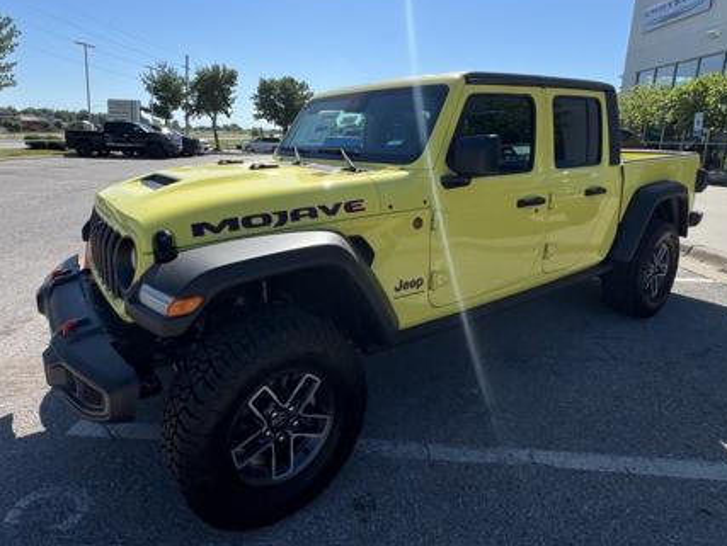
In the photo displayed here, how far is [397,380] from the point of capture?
337 centimetres

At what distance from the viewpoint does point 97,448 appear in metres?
2.53

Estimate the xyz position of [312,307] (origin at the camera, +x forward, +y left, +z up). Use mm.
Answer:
(2502, 267, -160)

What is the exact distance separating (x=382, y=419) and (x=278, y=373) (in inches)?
43.3

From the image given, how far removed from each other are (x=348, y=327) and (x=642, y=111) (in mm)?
21771

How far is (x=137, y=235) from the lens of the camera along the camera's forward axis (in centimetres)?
201

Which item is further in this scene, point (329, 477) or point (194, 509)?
point (329, 477)

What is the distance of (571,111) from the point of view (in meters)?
3.46

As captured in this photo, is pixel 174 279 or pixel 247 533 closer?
pixel 174 279

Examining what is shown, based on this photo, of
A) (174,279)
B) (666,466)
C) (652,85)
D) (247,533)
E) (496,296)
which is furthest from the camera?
(652,85)

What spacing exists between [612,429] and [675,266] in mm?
2425

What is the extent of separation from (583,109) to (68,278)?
3545mm

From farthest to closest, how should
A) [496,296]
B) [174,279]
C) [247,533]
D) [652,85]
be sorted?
[652,85], [496,296], [247,533], [174,279]

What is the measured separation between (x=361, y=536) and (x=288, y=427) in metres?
0.51

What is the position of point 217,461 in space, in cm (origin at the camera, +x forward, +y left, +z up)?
(195, 57, -72)

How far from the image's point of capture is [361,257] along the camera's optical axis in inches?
92.2

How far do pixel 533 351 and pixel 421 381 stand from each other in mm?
999

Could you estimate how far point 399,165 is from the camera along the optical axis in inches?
104

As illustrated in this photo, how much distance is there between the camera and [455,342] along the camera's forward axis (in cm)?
395

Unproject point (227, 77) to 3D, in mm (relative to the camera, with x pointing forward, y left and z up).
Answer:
(41704, 12232, 17553)

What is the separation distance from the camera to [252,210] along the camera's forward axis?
2.09 m

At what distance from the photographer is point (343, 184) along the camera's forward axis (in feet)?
7.61

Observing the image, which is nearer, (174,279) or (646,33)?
(174,279)
